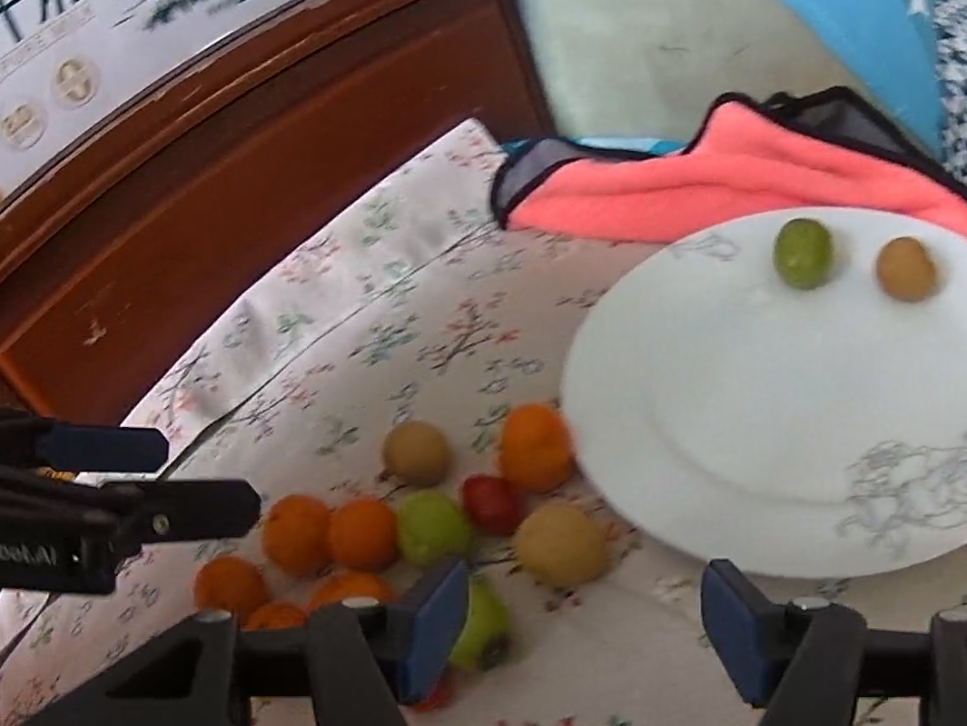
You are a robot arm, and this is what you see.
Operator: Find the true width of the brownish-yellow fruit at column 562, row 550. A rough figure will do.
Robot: 0.03 meters
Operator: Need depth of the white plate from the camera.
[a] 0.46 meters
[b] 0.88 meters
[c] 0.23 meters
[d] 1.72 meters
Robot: c
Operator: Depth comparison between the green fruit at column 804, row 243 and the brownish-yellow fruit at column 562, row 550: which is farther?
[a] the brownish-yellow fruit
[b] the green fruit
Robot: b
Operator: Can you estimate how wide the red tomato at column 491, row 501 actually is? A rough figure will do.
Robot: 0.02 meters
